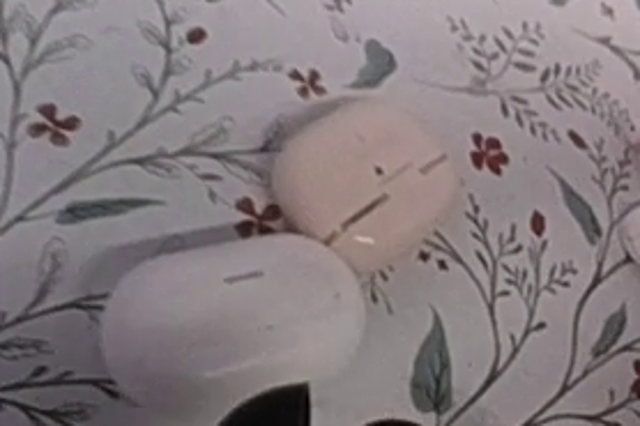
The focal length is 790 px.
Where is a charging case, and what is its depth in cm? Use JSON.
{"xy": [231, 321], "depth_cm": 17.7}
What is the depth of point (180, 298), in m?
0.18
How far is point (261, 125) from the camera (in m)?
0.23
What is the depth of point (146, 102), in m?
0.23
